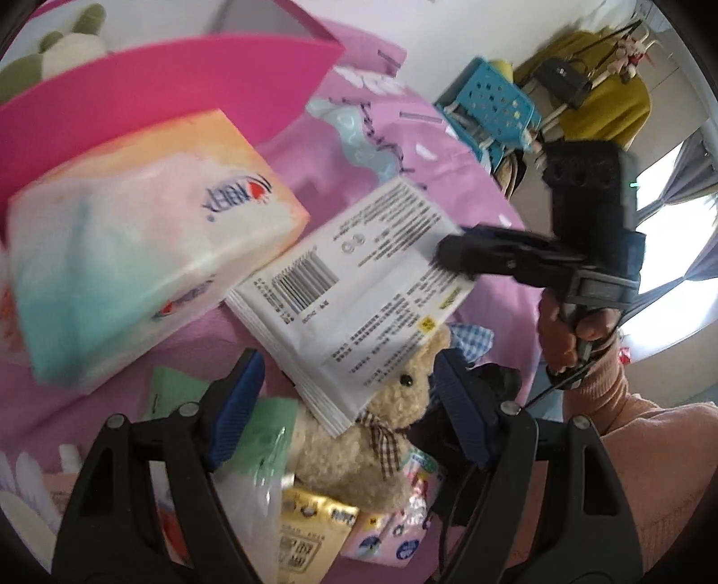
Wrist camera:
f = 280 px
How far does point 143,347 sit from point 536,174? Give it in centimeters.
145.9

Along the viewing direction, how far away is point 372,353? Give it in centimeters.
12.3

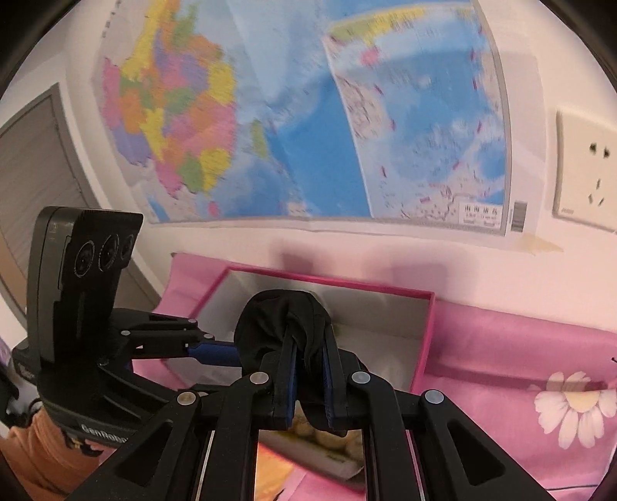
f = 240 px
How far does point 265,70 sit from point 283,454? Give it in centimeters.
33.9

Along the viewing direction, how far away is point 269,93? Give it in centimeters.
18.3

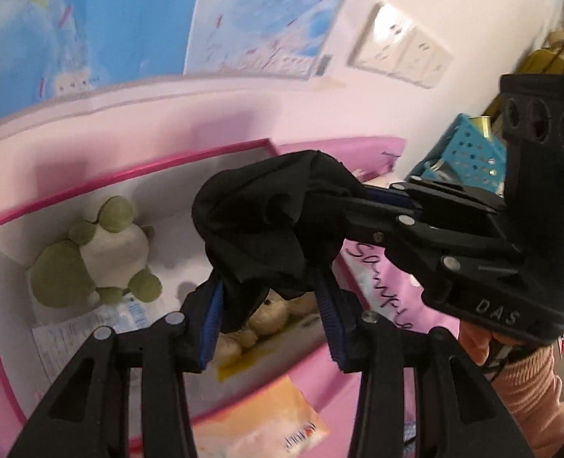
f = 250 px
How far does point 319,181 sit from point 245,185? Give it in centimeters.
3.2

Along the viewing direction, how far away is point 387,340? Give it in centimeters.
6.6

